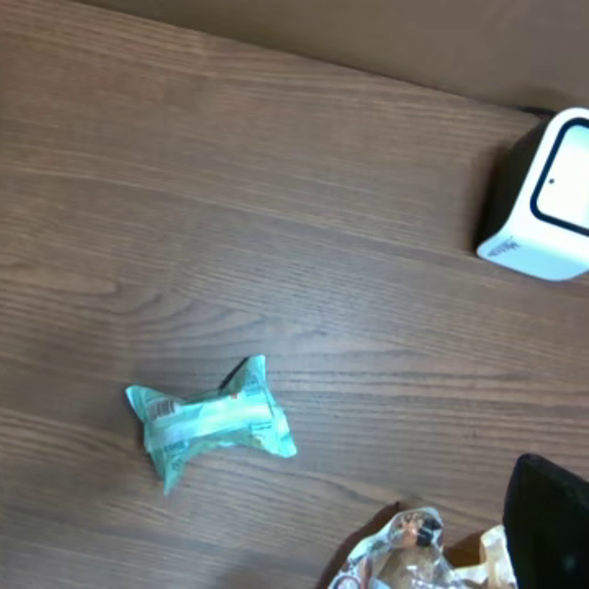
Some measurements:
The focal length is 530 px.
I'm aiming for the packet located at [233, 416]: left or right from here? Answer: right
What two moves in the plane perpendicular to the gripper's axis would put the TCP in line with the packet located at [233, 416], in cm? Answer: right 1.1 cm and down 19.0 cm
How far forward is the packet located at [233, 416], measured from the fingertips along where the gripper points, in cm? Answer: around 25.4 cm
